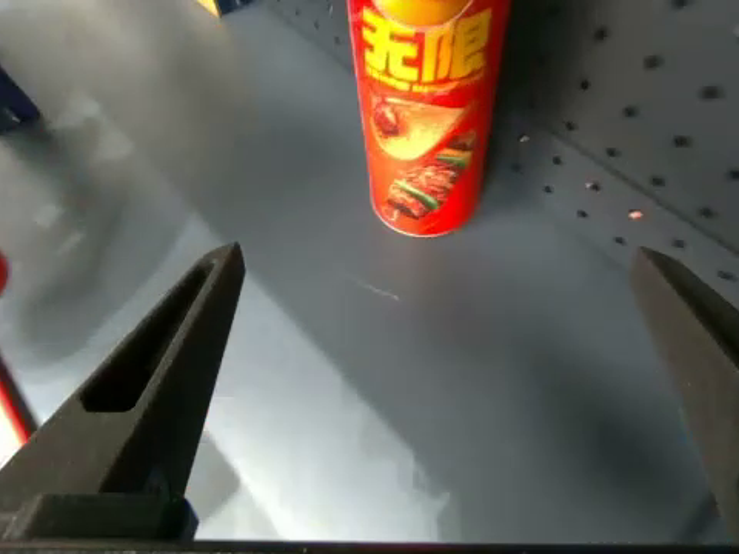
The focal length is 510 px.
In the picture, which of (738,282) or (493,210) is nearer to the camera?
(738,282)

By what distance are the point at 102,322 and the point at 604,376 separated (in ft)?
0.914

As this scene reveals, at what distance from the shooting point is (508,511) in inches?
8.95

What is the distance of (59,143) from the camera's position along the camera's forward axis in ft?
1.248

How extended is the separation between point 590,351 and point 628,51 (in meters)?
0.142

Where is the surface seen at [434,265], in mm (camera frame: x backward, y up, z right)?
(-289, 7, 38)

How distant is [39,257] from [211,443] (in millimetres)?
174

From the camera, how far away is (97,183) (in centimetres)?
35.5

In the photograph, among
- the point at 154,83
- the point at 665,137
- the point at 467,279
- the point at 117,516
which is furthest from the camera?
the point at 154,83

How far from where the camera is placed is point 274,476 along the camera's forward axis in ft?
0.824

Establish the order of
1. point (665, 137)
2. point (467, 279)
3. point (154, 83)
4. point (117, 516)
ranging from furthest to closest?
point (154, 83) → point (467, 279) → point (665, 137) → point (117, 516)

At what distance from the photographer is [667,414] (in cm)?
23.1

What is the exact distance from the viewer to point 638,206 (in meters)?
0.237

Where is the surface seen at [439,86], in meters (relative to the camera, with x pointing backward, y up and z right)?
(-0.203, 0.078, 0.029)

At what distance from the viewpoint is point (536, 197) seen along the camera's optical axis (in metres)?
0.297

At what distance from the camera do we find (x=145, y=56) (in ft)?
1.381

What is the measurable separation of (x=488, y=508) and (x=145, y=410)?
19.7cm

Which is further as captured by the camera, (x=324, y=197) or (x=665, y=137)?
(x=324, y=197)

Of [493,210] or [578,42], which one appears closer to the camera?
[578,42]

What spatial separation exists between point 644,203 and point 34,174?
15.44 inches

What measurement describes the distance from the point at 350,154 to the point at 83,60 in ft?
0.842

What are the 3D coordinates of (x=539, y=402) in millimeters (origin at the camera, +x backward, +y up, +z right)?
(-245, -63, 85)

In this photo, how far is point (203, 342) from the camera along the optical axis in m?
0.099
